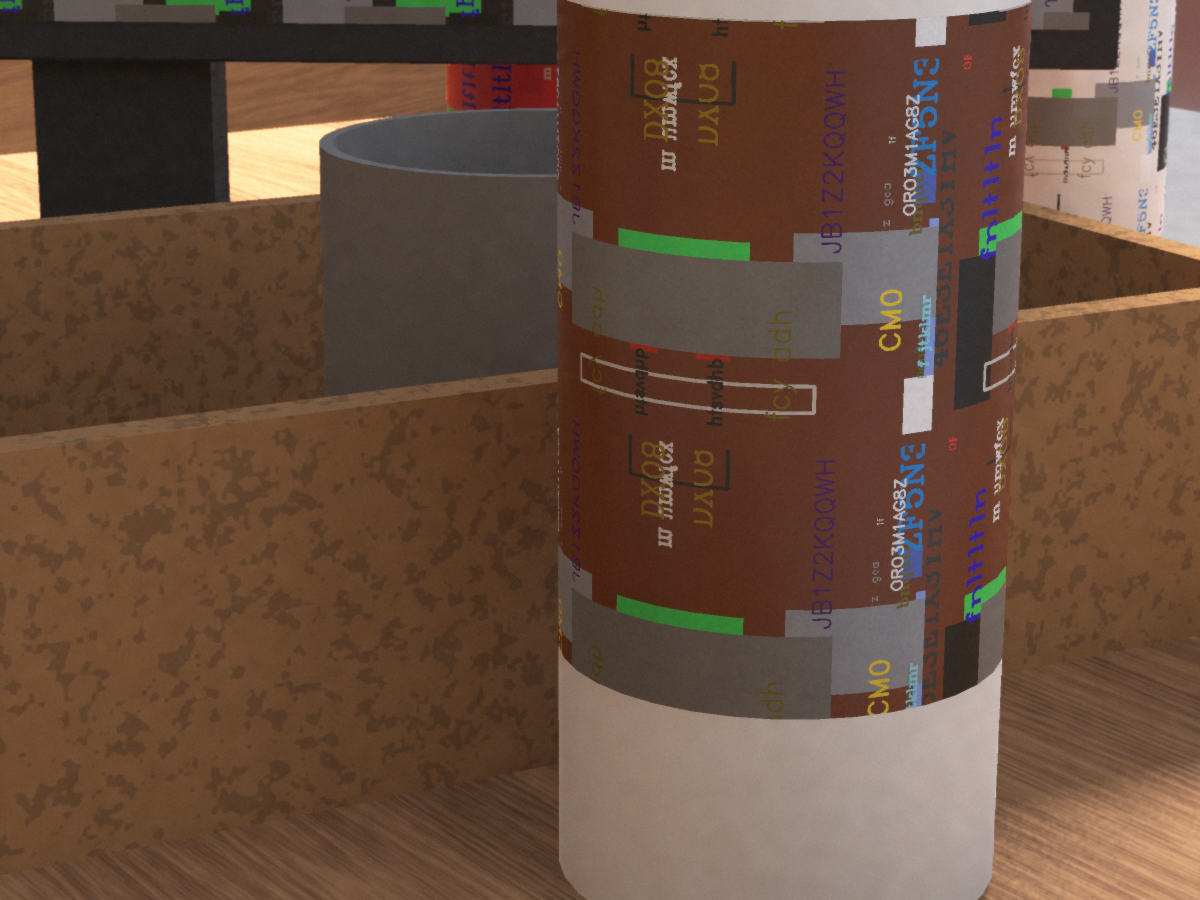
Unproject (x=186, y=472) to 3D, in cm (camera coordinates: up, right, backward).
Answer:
(-0.4, -7.1, -46.8)

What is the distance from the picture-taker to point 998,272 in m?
0.429

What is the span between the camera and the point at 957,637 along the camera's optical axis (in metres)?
0.439

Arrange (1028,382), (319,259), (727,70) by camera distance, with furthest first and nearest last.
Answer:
(319,259) → (1028,382) → (727,70)

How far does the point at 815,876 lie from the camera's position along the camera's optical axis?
1.438 ft

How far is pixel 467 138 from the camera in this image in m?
0.618

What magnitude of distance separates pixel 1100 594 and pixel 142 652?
211mm

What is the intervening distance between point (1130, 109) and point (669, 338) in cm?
58.1

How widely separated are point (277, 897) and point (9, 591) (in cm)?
6.9

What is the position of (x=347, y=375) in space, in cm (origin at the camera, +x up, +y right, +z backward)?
(1.6, -5.3, -56.7)

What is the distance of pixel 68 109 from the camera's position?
32.87 inches

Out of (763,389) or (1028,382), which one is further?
(1028,382)

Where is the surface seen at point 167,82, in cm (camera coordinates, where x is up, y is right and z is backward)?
(11.2, -13.2, -83.1)

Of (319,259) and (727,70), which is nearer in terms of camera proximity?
(727,70)

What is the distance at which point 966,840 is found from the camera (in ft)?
1.486

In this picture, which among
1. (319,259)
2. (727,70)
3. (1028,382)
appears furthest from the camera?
(319,259)

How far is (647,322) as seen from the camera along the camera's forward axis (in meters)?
0.422

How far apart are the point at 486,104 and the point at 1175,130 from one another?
5.558m

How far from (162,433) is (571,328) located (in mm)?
76

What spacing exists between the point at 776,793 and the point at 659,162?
0.336 feet

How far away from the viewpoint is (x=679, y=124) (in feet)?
1.348

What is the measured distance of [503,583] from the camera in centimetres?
50.3
